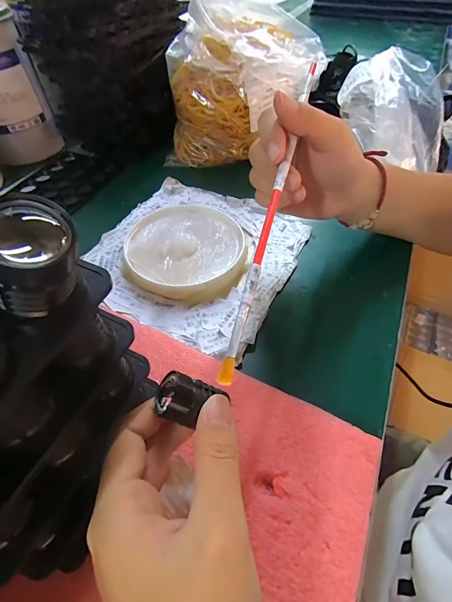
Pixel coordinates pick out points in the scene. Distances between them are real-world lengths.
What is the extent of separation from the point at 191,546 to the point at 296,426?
0.385 ft

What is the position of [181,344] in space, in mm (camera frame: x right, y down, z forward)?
(-36, 35, 249)

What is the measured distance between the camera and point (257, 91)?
361 millimetres

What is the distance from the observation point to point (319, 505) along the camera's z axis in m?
0.18

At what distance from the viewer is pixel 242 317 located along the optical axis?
0.503 ft

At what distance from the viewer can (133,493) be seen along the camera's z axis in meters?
0.13

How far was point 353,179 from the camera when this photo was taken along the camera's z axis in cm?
23.8

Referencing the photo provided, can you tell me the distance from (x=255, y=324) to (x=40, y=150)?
42.4cm

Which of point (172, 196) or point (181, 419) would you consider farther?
point (172, 196)

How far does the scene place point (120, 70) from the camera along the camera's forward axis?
371 millimetres

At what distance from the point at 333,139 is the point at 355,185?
2.06 inches

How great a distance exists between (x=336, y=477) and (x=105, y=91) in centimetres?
46.7

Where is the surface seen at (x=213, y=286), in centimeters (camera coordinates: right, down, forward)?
(-1.2, -1.3, 28.1)

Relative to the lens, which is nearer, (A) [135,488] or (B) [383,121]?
(A) [135,488]

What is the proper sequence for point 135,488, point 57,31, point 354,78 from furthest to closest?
point 354,78
point 57,31
point 135,488

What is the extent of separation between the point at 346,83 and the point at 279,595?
557 millimetres

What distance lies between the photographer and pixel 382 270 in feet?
1.03

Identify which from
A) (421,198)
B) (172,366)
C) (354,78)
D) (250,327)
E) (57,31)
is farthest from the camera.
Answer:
(354,78)

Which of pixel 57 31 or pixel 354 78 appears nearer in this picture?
pixel 57 31

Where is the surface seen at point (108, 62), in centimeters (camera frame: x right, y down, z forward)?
(-13.7, -28.0, 35.9)

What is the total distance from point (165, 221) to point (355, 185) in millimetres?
192

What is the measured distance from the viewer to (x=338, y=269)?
1.039 feet

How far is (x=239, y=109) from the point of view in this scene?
371 millimetres
